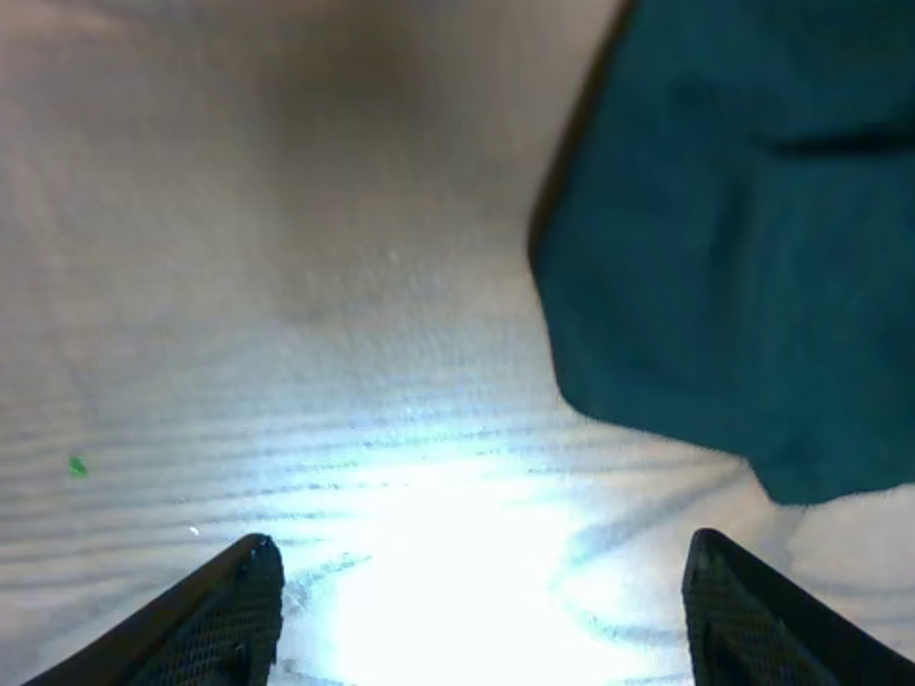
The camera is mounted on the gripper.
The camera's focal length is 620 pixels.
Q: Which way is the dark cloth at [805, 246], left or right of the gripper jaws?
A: right
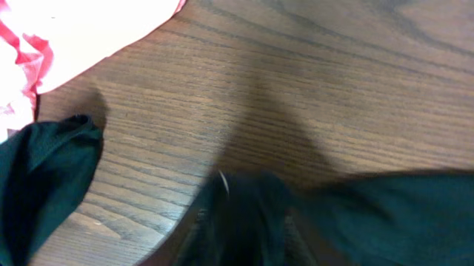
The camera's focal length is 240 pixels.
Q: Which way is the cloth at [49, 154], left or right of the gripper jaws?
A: left
